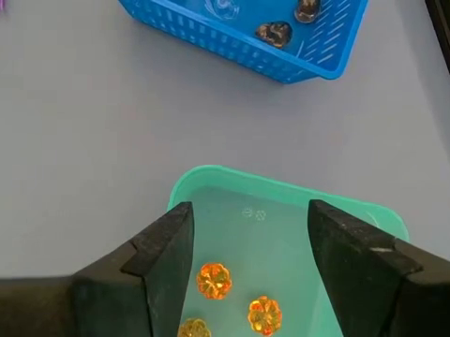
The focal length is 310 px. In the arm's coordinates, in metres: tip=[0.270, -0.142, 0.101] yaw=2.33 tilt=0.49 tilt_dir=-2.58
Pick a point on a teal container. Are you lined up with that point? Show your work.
Teal container: pixel (250, 207)
Spot straight below the gripper: (220, 214)
Gap right in the image: about 0.021 m
Gap up in the image: about 0.005 m
Image right, in the arm's axes = (cos(yaw), sin(yaw)) = (cos(2.33), sin(2.33)) = (-0.688, 0.725)
Image up, in the arm's axes = (-sin(yaw), cos(yaw)) = (-0.725, -0.688)
Move = gap right * image right + gap up * image up = 0.021 * (-0.688, 0.725) + 0.005 * (-0.725, -0.688) = (-0.018, 0.012) m
New position = tip + move = (0.270, -0.142) + (-0.018, 0.012) = (0.252, -0.130) m
Distance to move = sqrt((-0.018)^2 + 0.012^2) = 0.022 m
Lined up (within 0.02 m)? 0.022 >= 0.02, so no
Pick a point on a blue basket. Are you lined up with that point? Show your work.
Blue basket: pixel (215, 23)
Spot straight below the gripper: (220, 214)
Gap right in the image: about -0.010 m
Gap up in the image: about 0.102 m
Image right, in the arm's axes = (cos(yaw), sin(yaw)) = (cos(2.33), sin(2.33)) = (-0.688, 0.725)
Image up, in the arm's axes = (-sin(yaw), cos(yaw)) = (-0.725, -0.688)
Move = gap right * image right + gap up * image up = -0.010 * (-0.688, 0.725) + 0.102 * (-0.725, -0.688) = (-0.067, -0.077) m
New position = tip + move = (0.270, -0.142) + (-0.067, -0.077) = (0.203, -0.219) m
Distance to move = sqrt((-0.067)^2 + (-0.077)^2) = 0.102 m
Lined up (within 0.02 m)? 0.102 >= 0.02, so no
